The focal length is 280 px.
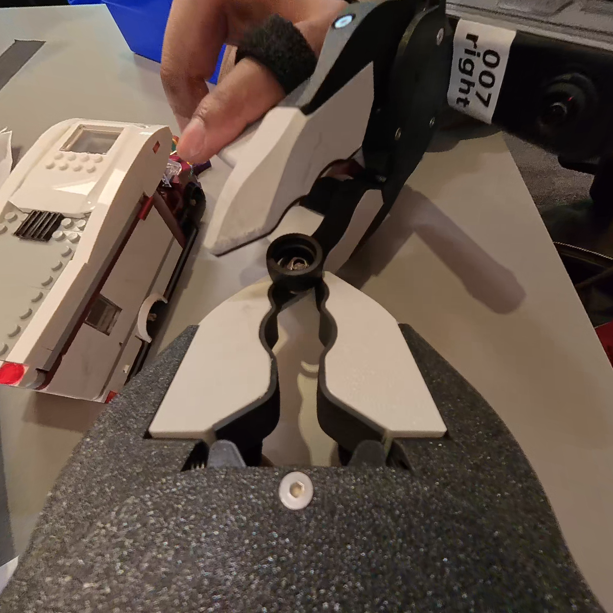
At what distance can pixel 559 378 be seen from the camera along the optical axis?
0.579 ft

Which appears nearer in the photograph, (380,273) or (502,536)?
(502,536)

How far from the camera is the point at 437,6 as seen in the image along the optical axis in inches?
4.46

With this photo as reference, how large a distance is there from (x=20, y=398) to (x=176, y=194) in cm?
16.6

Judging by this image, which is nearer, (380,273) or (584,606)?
(584,606)

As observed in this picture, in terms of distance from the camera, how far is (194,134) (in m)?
0.110

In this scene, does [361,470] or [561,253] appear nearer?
[361,470]

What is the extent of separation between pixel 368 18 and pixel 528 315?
19.2 centimetres

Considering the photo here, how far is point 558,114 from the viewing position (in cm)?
11.8

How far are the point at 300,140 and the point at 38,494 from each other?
0.723 ft

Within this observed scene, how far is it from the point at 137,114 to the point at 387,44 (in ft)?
1.030

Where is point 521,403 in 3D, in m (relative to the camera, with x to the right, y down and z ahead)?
(0.125, 0.056, 0.171)

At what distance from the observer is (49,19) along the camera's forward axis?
0.415m

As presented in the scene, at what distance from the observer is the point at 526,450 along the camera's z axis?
0.526 ft

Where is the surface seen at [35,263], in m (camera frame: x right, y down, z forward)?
(-0.126, -0.020, 0.127)

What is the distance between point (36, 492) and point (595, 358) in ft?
1.092

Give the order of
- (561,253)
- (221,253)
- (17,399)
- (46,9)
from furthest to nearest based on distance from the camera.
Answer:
(46,9)
(561,253)
(17,399)
(221,253)

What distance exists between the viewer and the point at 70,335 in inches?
4.99

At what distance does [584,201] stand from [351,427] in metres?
0.518

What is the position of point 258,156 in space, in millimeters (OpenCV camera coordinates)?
(-17, -51, 94)

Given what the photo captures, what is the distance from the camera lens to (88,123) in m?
0.162

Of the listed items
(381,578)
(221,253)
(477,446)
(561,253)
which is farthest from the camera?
(561,253)

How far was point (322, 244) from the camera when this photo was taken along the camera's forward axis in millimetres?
149
